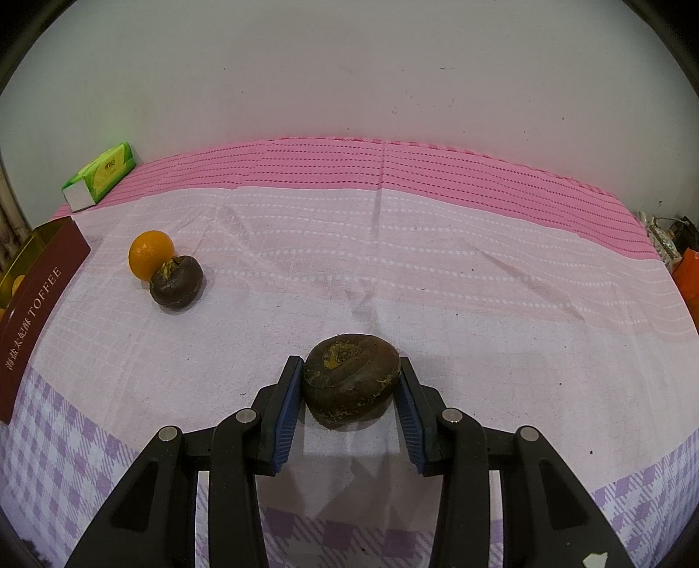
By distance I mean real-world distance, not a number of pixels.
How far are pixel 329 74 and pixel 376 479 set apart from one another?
1.307 feet

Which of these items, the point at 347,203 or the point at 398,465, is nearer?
the point at 398,465

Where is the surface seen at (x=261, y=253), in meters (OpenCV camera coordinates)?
(-0.060, -0.030, 0.179)

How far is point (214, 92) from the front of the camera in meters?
0.271

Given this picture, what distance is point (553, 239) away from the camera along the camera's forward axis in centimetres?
19.8

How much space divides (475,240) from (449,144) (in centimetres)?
21.3

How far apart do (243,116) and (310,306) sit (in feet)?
1.097

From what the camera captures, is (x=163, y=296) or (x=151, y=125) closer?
(x=163, y=296)

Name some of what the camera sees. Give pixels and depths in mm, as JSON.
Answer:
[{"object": "dark brown flattened fruit", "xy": [352, 380], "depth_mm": 94}, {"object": "pink tablecloth", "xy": [481, 284], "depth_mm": 160}]

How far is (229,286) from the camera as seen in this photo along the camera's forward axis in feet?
0.523

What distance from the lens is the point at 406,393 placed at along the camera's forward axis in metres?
0.089

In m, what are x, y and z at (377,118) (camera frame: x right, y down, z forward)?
(0.039, -0.236, 0.300)

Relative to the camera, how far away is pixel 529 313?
14.5cm

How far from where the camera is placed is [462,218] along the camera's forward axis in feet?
0.678

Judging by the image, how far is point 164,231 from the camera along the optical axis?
0.202 m

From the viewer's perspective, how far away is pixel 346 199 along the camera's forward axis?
22.2cm

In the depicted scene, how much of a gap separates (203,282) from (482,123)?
0.379 meters
